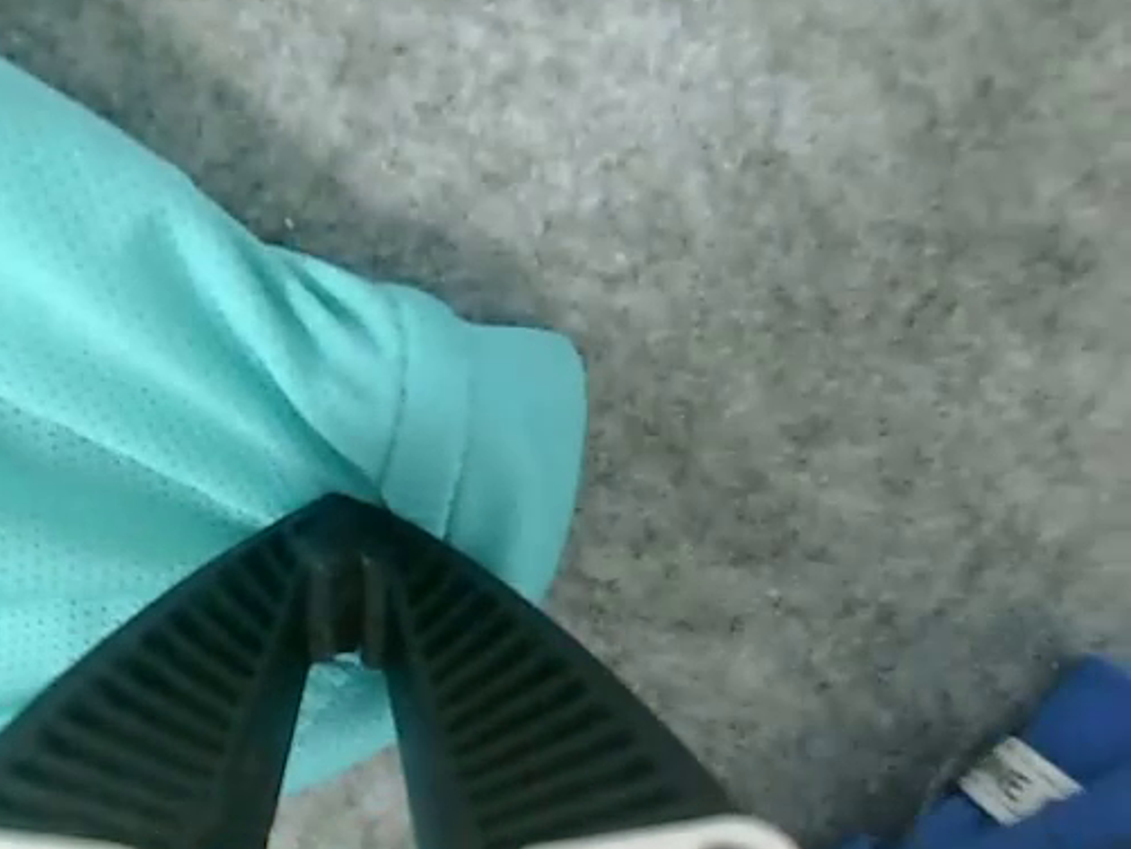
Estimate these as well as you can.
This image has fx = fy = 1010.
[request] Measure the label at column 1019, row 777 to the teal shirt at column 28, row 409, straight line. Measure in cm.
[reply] approximately 13.4 cm
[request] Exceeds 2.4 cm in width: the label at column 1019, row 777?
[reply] no
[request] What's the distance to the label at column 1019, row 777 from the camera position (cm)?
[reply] approximately 13.4 cm
